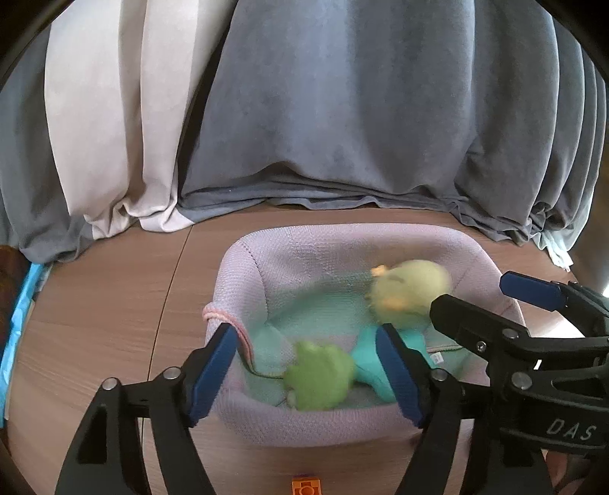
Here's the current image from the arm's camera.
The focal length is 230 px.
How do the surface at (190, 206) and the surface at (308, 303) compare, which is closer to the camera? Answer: surface at (308, 303)
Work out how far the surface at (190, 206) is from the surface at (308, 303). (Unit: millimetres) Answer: 294
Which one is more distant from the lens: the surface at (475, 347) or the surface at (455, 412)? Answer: surface at (475, 347)
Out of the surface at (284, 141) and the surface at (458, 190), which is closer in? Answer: surface at (284, 141)
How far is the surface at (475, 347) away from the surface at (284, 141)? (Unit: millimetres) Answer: 308
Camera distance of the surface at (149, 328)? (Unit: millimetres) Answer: 233
